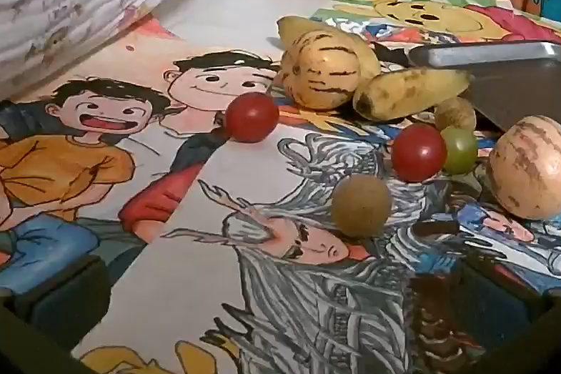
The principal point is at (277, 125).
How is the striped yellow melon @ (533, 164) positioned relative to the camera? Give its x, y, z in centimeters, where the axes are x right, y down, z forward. 12.2, 1.5, 23.2
